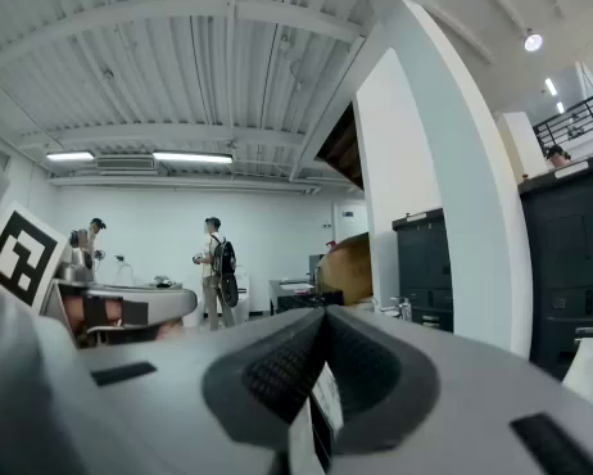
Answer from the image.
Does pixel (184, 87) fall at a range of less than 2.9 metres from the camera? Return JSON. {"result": true}
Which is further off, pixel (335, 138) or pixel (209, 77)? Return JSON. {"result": "pixel (335, 138)"}
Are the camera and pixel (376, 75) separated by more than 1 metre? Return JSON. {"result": true}
